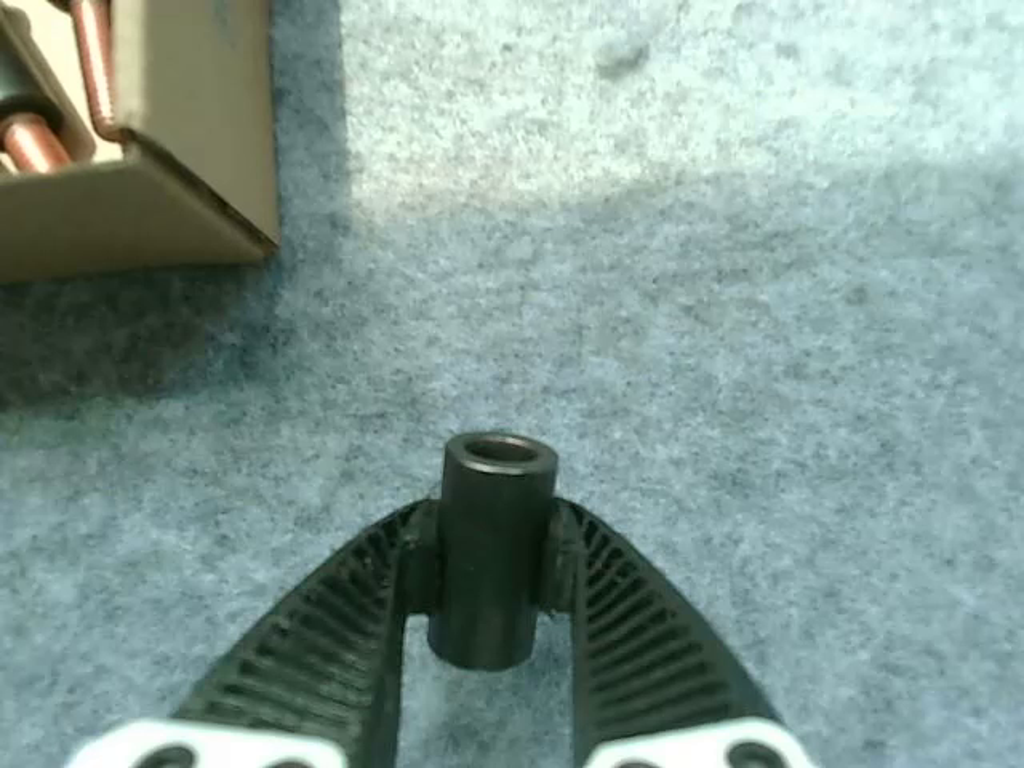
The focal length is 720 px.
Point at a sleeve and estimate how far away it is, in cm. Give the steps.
Position in the image: (490, 567)
Edges: (478, 669), (505, 433)
Apparent span = sqrt((505 - 478)**2 + (669 - 433)**2) = 238 px
Physical span ~ 3.9 cm
Depth = focal length * physical span / apparent span = 720 * 3.9 / 238 = 11.8 cm
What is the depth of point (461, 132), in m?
0.157
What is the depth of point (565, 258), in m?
0.152
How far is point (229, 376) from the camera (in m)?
0.151
